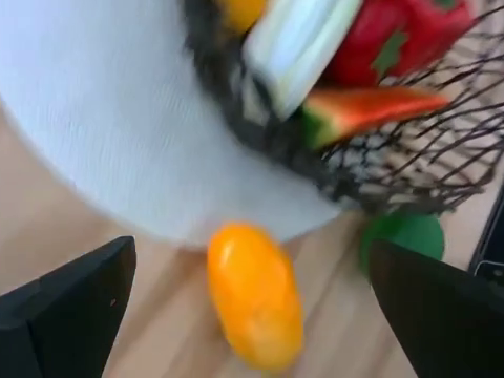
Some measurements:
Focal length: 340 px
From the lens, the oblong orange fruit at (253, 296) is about 203 millimetres away.
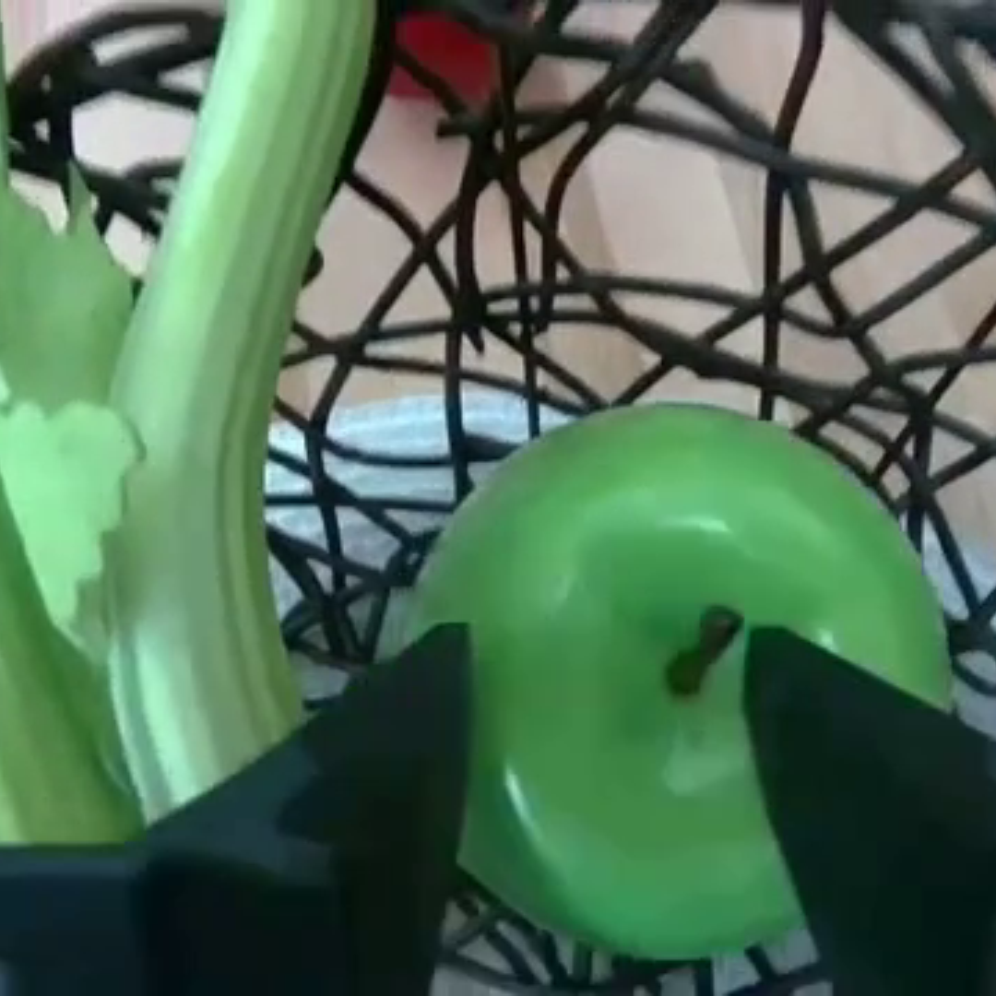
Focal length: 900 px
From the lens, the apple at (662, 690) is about 114 millimetres away.
